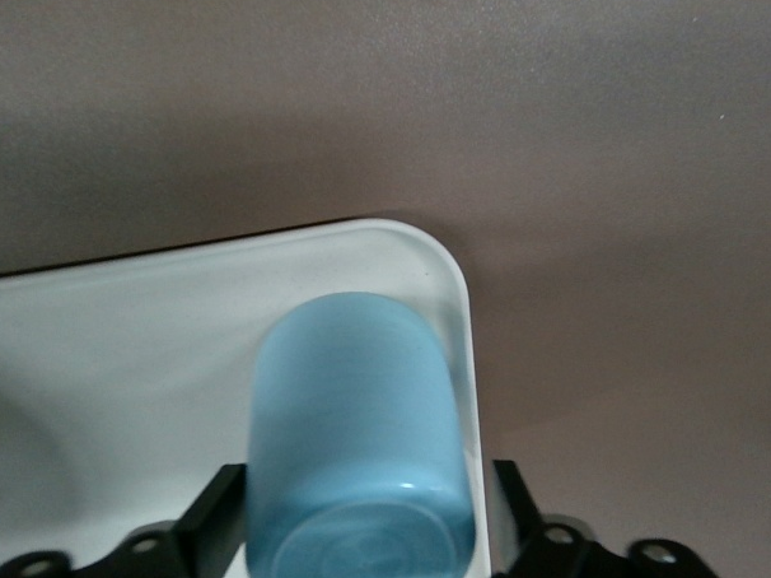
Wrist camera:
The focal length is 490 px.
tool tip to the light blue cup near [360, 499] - 2 in
